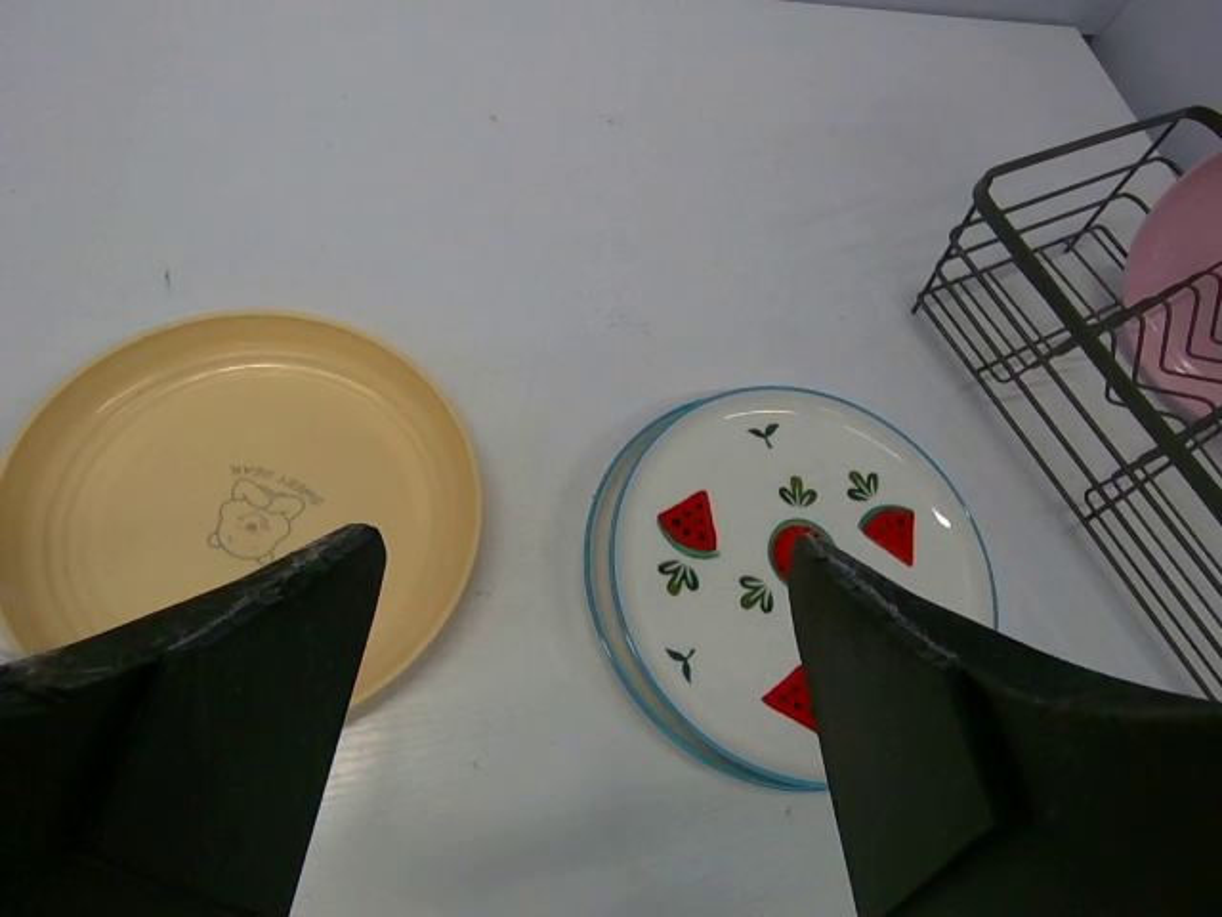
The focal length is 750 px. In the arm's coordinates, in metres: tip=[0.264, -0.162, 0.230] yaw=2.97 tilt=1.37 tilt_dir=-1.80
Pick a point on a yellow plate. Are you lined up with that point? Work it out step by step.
Yellow plate: pixel (222, 440)
Spot straight below the gripper: (468, 716)
Gap right in the picture ≈ -0.127 m
Gap up in the picture ≈ 0.116 m
Picture right, in the arm's axes = (cos(yaw), sin(yaw)) = (cos(2.97), sin(2.97)) = (-0.985, 0.171)
Picture up, in the arm's axes = (-sin(yaw), cos(yaw)) = (-0.171, -0.985)
Move = gap right * picture right + gap up * picture up = -0.127 * (-0.985, 0.171) + 0.116 * (-0.171, -0.985) = (0.105, -0.136) m
Target = tip + move = (0.264, -0.162) + (0.105, -0.136) = (0.369, -0.298) m
Distance to move = sqrt(0.105^2 + (-0.136)^2) = 0.172 m
Lined up (within 0.02 m)? 0.172 >= 0.02, so no
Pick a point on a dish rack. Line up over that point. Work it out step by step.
Dish rack: pixel (1037, 362)
Spot straight below the gripper: (468, 716)
Gap right in the picture ≈ 0.343 m
Gap up in the picture ≈ 0.232 m
Picture right, in the arm's axes = (cos(yaw), sin(yaw)) = (cos(2.97), sin(2.97)) = (-0.985, 0.171)
Picture up, in the arm's axes = (-sin(yaw), cos(yaw)) = (-0.171, -0.985)
Move = gap right * picture right + gap up * picture up = 0.343 * (-0.985, 0.171) + 0.232 * (-0.171, -0.985) = (-0.378, -0.170) m
Target = tip + move = (0.264, -0.162) + (-0.378, -0.170) = (-0.114, -0.332) m
Distance to move = sqrt((-0.378)^2 + (-0.170)^2) = 0.414 m
Lined up before moving (within 0.02 m)? 0.414 >= 0.02, so no
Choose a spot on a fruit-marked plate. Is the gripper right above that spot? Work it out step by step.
Fruit-marked plate: pixel (757, 469)
Spot straight below the gripper: (468, 716)
Gap right in the picture ≈ 0.137 m
Gap up in the picture ≈ 0.128 m
Picture right, in the arm's axes = (cos(yaw), sin(yaw)) = (cos(2.97), sin(2.97)) = (-0.985, 0.171)
Picture up, in the arm's axes = (-sin(yaw), cos(yaw)) = (-0.171, -0.985)
Move = gap right * picture right + gap up * picture up = 0.137 * (-0.985, 0.171) + 0.128 * (-0.171, -0.985) = (-0.157, -0.103) m
Target = tip + move = (0.264, -0.162) + (-0.157, -0.103) = (0.107, -0.265) m
Distance to move = sqrt((-0.157)^2 + (-0.103)^2) = 0.188 m
Lined up (within 0.02 m)? 0.188 >= 0.02, so no
